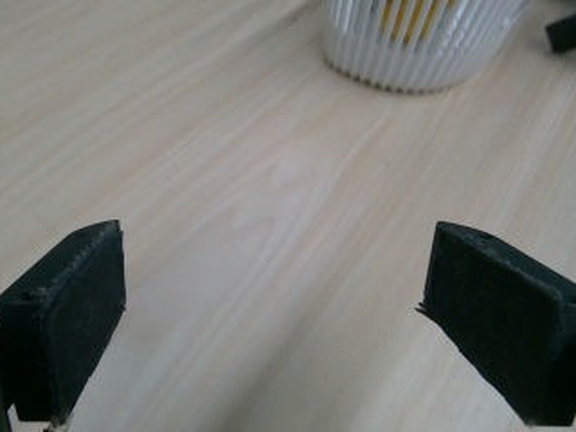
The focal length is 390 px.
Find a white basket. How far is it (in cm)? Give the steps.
Location: (409, 45)
Opposite edges: (326, 45), (499, 45)
Span in the image = 499 - 326 = 173 px
Real span ≈ 11.1 cm
Distance = focal length × real span / span in the image = 390 × 11.1 / 173 = 25.0 cm
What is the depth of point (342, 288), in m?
0.19
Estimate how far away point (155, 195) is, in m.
0.22
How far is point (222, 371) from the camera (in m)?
0.17
